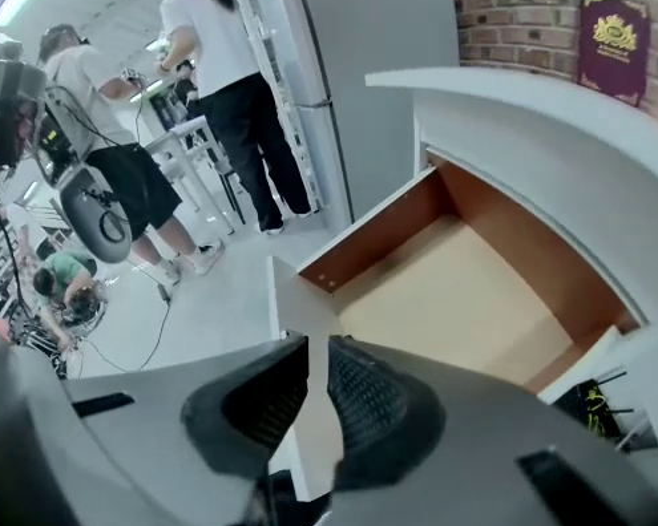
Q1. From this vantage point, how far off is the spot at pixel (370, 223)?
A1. about 29.3 cm

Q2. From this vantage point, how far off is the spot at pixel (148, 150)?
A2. about 73.0 cm

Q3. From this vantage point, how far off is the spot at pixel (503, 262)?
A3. about 23.3 cm

